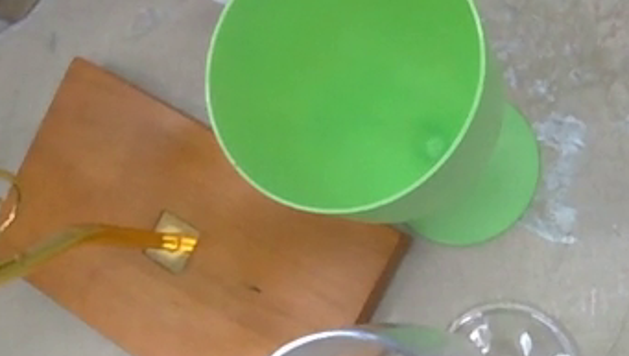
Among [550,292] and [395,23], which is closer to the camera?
[395,23]

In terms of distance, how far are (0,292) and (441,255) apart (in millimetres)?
260

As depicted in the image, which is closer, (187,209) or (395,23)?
(395,23)

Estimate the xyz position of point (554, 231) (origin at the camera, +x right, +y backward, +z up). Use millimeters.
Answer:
(110, -358, -24)

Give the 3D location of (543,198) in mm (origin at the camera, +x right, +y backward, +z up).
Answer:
(106, -362, -9)

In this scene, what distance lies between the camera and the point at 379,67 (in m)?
0.291

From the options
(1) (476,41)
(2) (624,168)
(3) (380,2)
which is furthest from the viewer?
(2) (624,168)

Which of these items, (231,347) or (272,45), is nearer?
(272,45)

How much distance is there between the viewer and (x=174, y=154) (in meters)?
0.421

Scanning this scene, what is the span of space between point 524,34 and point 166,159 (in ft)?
0.621

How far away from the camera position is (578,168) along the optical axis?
35.8 centimetres

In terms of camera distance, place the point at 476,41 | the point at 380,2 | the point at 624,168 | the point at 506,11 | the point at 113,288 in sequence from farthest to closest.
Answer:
the point at 113,288 > the point at 506,11 > the point at 624,168 > the point at 380,2 > the point at 476,41

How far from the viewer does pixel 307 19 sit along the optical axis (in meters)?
0.262

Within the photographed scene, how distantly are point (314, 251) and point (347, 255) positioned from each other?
0.055 feet

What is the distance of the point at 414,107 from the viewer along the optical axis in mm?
319

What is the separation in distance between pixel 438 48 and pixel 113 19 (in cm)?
25.4

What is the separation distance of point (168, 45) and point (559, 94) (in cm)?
21.4

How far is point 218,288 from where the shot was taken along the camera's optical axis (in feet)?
1.303

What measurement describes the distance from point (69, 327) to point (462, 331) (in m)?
0.221

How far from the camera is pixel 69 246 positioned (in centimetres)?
34.4

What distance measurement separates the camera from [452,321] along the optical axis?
1.209 ft

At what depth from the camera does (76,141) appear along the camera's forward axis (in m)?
0.447

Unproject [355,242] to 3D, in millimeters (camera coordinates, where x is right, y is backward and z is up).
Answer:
(20, -377, -31)
